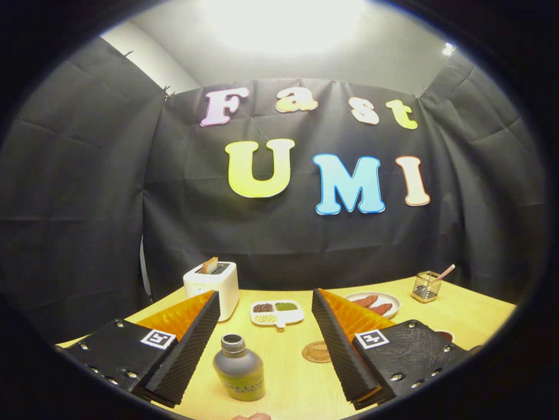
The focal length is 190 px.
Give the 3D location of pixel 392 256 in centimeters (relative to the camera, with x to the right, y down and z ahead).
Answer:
(52.5, 23.6, 74.5)

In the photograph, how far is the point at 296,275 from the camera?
743mm

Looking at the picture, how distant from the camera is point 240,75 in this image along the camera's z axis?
1.506 m

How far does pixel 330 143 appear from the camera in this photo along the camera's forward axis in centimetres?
82.3

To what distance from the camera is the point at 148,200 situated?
31.51 inches

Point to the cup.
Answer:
(445, 335)

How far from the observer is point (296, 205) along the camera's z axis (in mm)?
783

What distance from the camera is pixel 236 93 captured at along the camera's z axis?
0.887 m

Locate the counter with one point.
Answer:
(292, 379)

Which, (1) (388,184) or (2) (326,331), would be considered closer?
(2) (326,331)

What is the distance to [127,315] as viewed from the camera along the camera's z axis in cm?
57.1

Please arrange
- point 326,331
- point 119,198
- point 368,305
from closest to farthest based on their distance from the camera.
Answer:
1. point 326,331
2. point 368,305
3. point 119,198

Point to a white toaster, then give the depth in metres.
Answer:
(211, 284), 0.401 metres

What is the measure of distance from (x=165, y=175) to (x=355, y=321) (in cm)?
98.6

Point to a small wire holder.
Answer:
[427, 286]

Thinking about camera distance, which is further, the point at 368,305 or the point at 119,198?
the point at 119,198

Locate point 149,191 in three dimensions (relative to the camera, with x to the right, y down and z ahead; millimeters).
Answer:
(-654, -119, 807)

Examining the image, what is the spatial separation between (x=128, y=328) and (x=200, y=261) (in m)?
0.777

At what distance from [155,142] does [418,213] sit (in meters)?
1.454

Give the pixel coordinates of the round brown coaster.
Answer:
(317,352)

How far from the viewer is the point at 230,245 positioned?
0.766 m

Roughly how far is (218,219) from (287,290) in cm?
45.4

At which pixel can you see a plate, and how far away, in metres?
[377, 303], 0.469 metres
